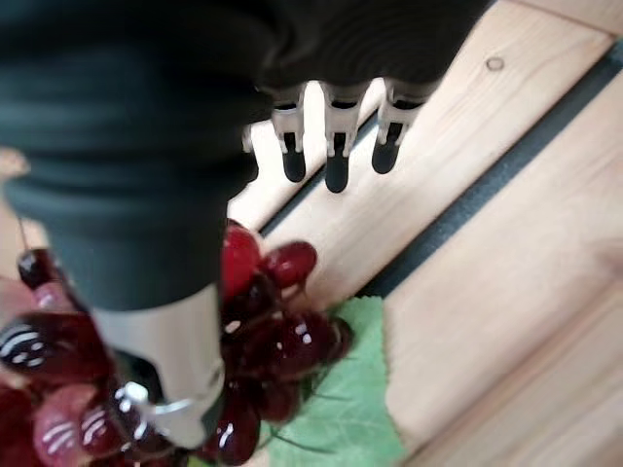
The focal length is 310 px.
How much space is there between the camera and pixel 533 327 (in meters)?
0.163

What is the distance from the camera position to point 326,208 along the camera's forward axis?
21.4cm

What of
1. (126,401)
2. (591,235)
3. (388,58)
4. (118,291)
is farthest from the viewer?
(591,235)

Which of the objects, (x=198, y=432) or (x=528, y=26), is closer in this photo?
(x=198, y=432)

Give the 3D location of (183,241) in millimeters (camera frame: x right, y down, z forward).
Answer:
(-24, -1, 65)

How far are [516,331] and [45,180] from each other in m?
0.205

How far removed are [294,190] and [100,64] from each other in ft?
0.610

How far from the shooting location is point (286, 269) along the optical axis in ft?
0.562

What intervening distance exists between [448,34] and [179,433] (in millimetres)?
135

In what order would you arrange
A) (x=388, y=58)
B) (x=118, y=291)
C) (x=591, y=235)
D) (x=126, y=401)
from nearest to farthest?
1. (x=118, y=291)
2. (x=388, y=58)
3. (x=126, y=401)
4. (x=591, y=235)

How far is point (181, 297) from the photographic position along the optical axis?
71 mm

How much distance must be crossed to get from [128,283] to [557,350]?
7.85 inches

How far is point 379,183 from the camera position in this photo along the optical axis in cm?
20.4

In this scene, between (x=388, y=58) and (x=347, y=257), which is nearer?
(x=388, y=58)

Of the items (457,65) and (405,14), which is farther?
(457,65)

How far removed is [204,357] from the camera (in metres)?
0.085

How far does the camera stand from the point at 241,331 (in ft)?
0.499

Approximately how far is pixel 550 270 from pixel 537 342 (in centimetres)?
3.9

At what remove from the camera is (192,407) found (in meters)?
0.088

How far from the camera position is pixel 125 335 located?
72 mm

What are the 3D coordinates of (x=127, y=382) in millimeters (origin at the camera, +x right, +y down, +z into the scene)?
(-45, 36, 81)

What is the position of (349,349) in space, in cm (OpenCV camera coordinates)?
(3.3, 6.2, 18.9)

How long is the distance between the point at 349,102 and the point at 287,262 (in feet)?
0.281
